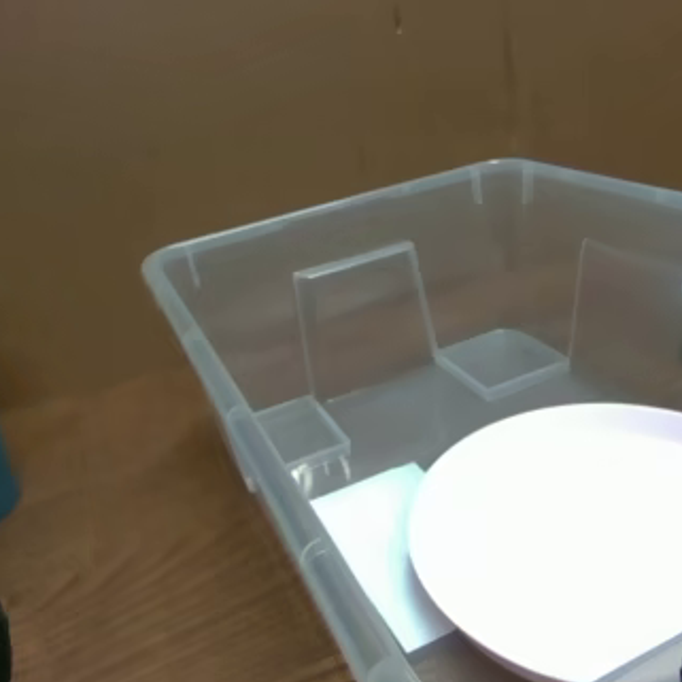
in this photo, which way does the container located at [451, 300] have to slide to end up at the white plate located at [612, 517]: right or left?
right
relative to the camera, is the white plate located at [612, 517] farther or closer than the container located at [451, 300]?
closer
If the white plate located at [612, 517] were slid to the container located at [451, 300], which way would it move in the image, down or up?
up
